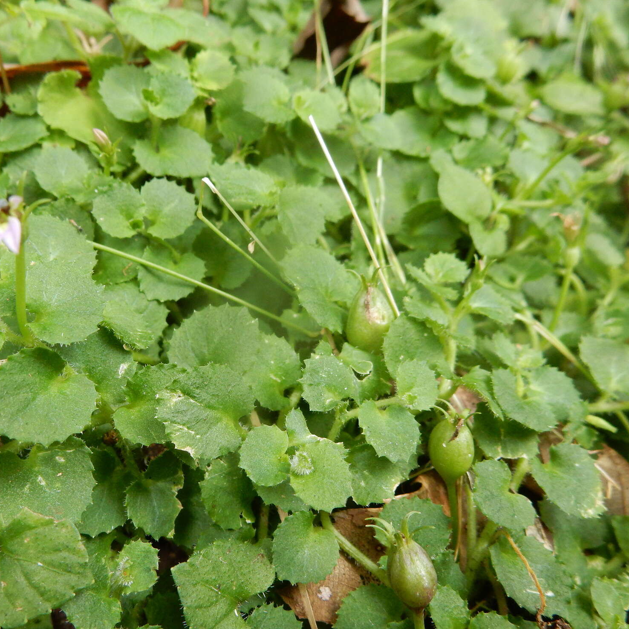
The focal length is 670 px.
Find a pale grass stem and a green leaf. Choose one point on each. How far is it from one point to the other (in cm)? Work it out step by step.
Pale grass stem: pixel (355, 217), depth ≈ 8.9 cm
Green leaf: pixel (238, 350), depth ≈ 7.7 cm
Offset across the image ≈ 2.3 cm
Depth offset = 8.9 − 7.7 = 1.2 cm
Straight-line distance = √(offset across the image² + depth offset²) = √(2.3² + 1.2²) = 2.6 cm
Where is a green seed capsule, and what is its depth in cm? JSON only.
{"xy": [409, 569], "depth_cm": 6.7}
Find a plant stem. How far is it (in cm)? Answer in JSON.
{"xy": [205, 288], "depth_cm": 8.4}
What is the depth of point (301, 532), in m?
0.07
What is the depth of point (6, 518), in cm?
6.4
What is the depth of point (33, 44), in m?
0.10
